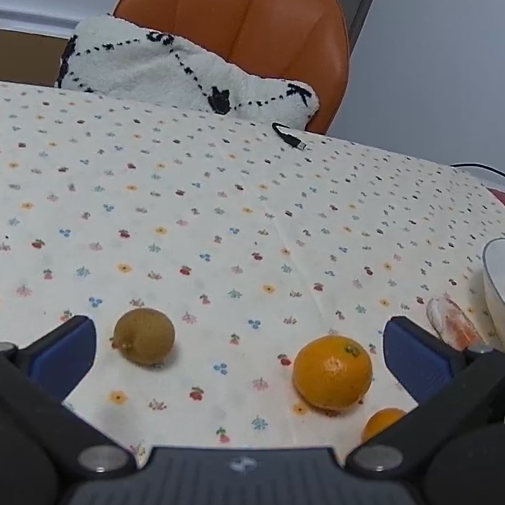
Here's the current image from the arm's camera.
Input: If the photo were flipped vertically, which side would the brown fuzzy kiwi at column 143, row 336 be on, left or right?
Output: left
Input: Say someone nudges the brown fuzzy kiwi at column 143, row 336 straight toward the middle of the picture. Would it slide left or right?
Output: right
